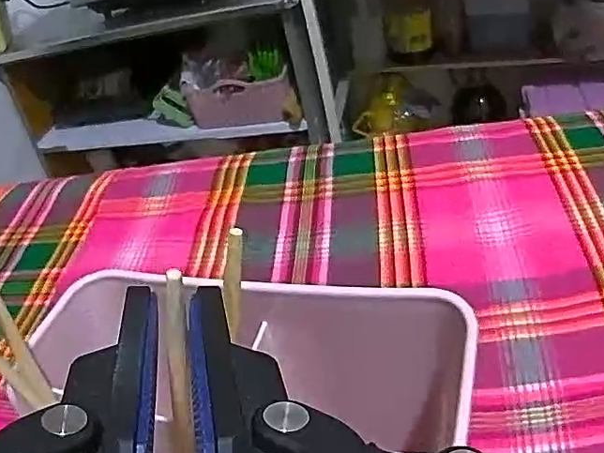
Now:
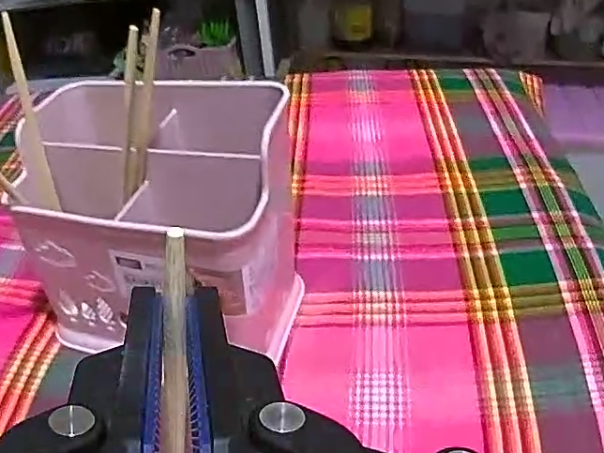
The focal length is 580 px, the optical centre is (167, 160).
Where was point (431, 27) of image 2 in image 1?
[496, 29]
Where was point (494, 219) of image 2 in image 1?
out of view
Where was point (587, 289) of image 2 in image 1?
out of view
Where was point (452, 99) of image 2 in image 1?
[588, 161]
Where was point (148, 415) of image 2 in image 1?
on the gripper
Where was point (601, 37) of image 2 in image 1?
out of view
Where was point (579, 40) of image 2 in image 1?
out of view
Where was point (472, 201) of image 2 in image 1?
out of view
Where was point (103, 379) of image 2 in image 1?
on the gripper
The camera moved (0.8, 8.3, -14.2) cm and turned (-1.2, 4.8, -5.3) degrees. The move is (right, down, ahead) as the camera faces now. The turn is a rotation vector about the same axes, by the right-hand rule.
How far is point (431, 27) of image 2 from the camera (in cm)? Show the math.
In image 1: (496, 29)
Lens distortion: too large to triangulate
Estimated depth ≈ 135.7 cm
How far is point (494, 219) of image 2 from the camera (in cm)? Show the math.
In image 1: out of view, so can't triangulate
Estimated depth ≈ 36.8 cm
